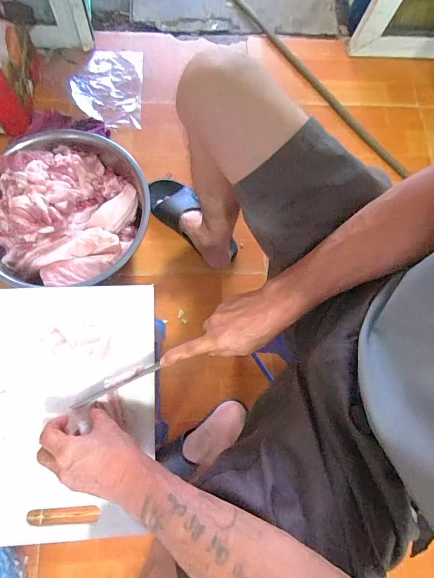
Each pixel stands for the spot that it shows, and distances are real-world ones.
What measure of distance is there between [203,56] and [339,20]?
1.385 ft

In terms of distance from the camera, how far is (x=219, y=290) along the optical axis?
81.3 cm

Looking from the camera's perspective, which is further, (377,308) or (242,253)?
(242,253)

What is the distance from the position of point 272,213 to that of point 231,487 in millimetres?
326

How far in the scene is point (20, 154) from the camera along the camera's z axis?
69.7 cm

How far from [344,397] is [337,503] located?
3.85 inches

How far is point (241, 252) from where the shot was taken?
0.834 metres

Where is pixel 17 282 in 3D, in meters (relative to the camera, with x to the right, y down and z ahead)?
(-0.392, -0.013, 0.648)

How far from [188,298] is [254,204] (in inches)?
15.81

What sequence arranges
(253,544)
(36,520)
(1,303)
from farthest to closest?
(1,303)
(36,520)
(253,544)

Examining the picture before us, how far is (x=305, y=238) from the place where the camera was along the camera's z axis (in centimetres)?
42.9

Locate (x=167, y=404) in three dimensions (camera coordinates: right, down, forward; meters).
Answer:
(-0.109, 0.249, 0.744)

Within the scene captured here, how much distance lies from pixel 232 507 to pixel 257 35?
3.823 feet

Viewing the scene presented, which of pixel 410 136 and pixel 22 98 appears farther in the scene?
pixel 410 136

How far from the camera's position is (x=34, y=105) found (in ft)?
2.709

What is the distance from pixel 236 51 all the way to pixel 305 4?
26.3 centimetres

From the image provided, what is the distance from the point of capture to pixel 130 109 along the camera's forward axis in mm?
892

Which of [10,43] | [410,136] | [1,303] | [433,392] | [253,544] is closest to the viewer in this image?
[433,392]

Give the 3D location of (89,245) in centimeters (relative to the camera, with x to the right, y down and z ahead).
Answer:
(-27.3, -9.4, 70.7)

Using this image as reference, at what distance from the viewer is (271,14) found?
1002 millimetres

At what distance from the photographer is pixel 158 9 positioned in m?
0.984

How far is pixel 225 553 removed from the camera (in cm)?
29.8

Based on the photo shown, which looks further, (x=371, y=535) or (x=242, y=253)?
(x=242, y=253)
